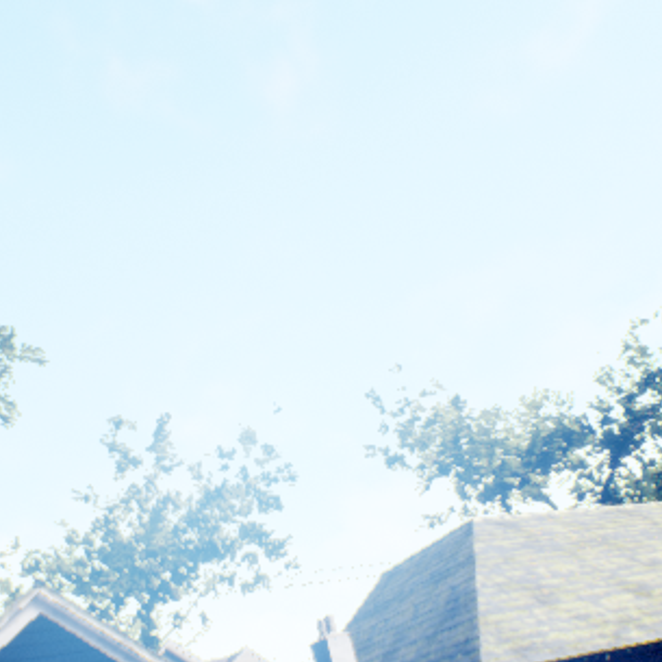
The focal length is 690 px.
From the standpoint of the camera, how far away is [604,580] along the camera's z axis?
16.3 meters

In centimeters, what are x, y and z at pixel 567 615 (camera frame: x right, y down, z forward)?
(484, 603, 1422)

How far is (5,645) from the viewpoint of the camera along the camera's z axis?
29.4 feet

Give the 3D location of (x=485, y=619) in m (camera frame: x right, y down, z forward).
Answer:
(3.04, 5.92, 13.62)

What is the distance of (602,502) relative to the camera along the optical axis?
38981mm

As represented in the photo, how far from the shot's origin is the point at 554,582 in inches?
626

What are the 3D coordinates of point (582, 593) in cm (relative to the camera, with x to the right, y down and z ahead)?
(556, 603, 1544)

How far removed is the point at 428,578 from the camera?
18841mm

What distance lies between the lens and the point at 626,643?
13.2m

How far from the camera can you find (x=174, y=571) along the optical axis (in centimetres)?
3003

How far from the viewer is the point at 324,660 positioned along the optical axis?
15.7 metres

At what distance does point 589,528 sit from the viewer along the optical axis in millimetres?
20275
